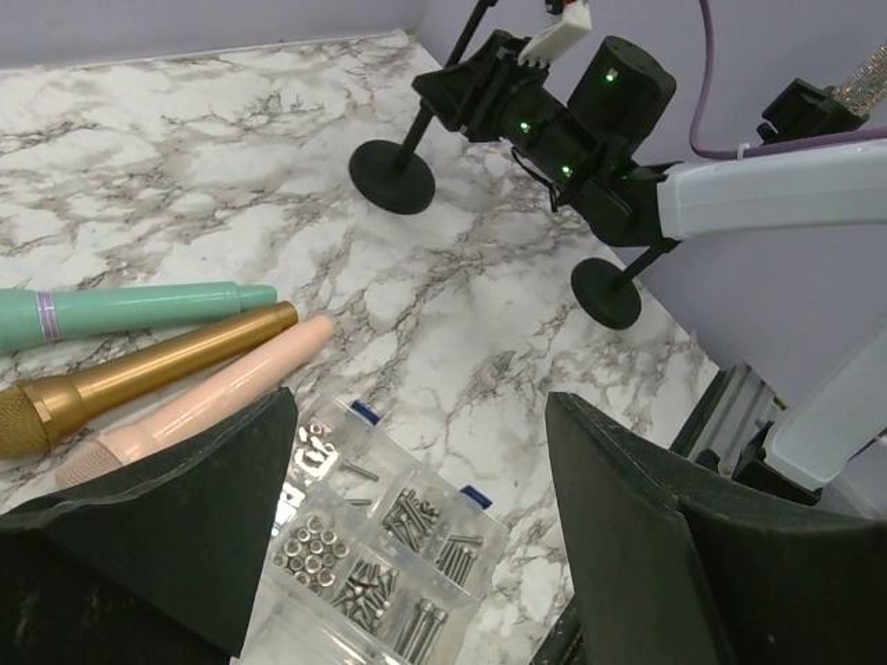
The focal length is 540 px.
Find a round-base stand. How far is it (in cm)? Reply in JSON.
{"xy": [614, 305], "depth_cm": 72.3}
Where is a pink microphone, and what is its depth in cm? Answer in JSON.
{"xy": [232, 388], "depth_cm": 41.8}
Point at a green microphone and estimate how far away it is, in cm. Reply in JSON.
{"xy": [35, 317], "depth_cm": 37.2}
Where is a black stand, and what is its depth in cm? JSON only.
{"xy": [390, 173], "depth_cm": 64.5}
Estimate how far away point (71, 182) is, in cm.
47.5
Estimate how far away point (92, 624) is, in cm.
6.4
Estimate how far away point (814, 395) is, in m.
0.47
